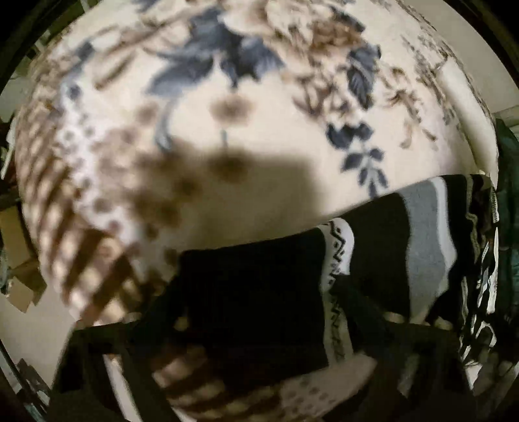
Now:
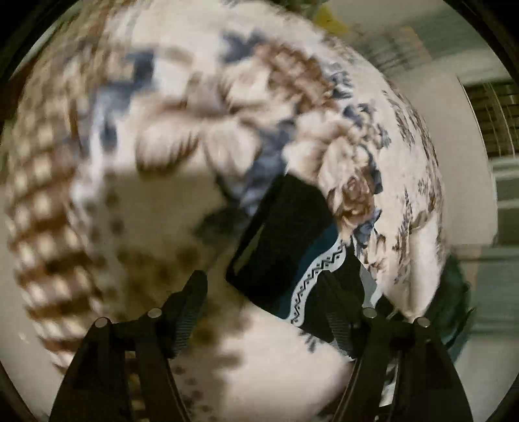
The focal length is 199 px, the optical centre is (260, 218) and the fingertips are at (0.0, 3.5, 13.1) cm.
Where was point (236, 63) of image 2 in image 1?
[154, 5]
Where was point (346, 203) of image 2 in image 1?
[320, 34]
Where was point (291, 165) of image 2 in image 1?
[229, 22]
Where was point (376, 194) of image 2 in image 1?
[361, 32]
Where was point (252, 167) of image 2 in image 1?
[189, 36]
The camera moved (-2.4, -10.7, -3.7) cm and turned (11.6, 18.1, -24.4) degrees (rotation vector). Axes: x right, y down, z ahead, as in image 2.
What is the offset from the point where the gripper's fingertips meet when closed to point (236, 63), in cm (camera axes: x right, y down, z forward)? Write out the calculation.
In image 1: (154, 5)
Lens distortion: too large to triangulate
Depth by eye ≈ 16.3 cm
Right of the camera ≈ -2.6 cm
Down from the camera ≈ -16.5 cm
Offset = (right, down, depth) - fingertips = (-2.6, -16.5, 16.3) - (0.0, 3.5, 13.1) = (-2.6, -20.0, 3.2) cm
Would the fingertips close on that exact spot? no
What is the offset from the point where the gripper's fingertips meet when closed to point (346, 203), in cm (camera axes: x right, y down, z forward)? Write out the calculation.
In image 1: (320, 34)
Lens distortion: too large to triangulate
Depth by eye ≈ 21.6 cm
Right of the camera ≈ 10.0 cm
Down from the camera ≈ -1.7 cm
Offset = (right, down, depth) - fingertips = (10.0, -1.7, 21.6) - (0.0, 3.5, 13.1) = (10.0, -5.2, 8.5) cm
Would the fingertips close on that exact spot? no
